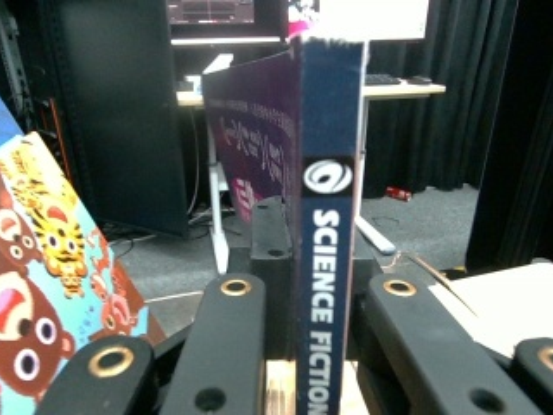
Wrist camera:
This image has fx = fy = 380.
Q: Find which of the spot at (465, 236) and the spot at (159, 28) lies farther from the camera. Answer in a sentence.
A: Between the spot at (159, 28) and the spot at (465, 236), the one that lies farther from the camera is the spot at (465, 236).
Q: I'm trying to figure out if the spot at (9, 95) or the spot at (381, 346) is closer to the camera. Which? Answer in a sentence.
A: Of the two, the spot at (9, 95) and the spot at (381, 346), the one nearest the camera is the spot at (381, 346).
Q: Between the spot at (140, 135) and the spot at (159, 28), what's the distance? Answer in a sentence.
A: The spot at (140, 135) and the spot at (159, 28) are 0.42 m apart.
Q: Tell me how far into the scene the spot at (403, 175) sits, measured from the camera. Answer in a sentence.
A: The estimated depth of the spot at (403, 175) from the camera is 2.42 m.
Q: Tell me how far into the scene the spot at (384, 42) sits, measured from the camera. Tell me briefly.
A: The spot at (384, 42) is at a depth of 1.64 m.
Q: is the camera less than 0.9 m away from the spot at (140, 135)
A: no
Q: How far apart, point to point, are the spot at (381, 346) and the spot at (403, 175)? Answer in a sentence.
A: The estimated distance from the spot at (403, 175) to the spot at (381, 346) is 2.48 m.
